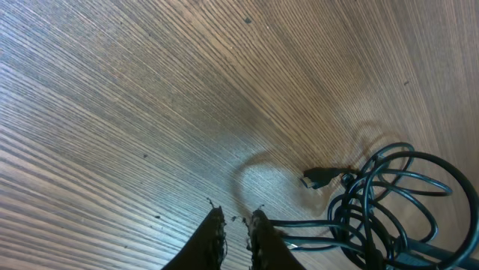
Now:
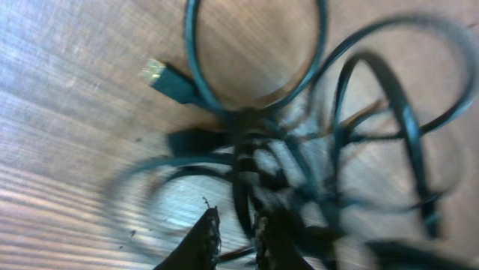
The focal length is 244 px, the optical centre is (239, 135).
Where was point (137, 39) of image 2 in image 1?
[166, 73]
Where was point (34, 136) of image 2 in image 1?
[82, 134]
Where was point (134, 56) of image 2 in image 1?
[162, 85]
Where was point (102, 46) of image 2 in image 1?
[142, 76]
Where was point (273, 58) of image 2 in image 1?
[259, 94]
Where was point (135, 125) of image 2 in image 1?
[154, 133]
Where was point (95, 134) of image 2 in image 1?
[125, 137]
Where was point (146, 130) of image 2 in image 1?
[161, 137]
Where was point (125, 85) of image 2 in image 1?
[153, 103]
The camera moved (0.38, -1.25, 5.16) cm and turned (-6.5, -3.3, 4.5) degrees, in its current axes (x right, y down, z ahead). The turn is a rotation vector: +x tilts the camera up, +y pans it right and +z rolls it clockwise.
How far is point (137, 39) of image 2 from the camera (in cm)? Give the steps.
Same point in image 1: (166, 73)
Lens distortion: small
Corrected for the turn = (166, 73) rotated by (6.5, 3.3, -4.5) degrees = (173, 49)
Shift in x = 173 - 137 = 36 px
Pixels from centre = 173 - 239 = -66 px
Depth = (focal length * move right - pixels from centre * move ahead) / shift = (244 * 0.38 - (-66) * 5.16) / 36 = (92.72 - (-340.56)) / 36 = 433.28 / 36 = 12.0 cm
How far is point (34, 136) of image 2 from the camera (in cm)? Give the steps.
Same point in image 1: (82, 134)
Lens distortion: small
Corrected for the turn = (82, 134) rotated by (6.5, 3.3, -4.5) degrees = (100, 118)
Shift in x = 100 - 34 = 66 px
Pixels from centre = 100 - 239 = -139 px
Depth = (focal length * move right - pixels from centre * move ahead) / shift = (244 * 0.38 - (-139) * 5.16) / 66 = (92.72 - (-717.24)) / 66 = 809.96 / 66 = 12.3 cm
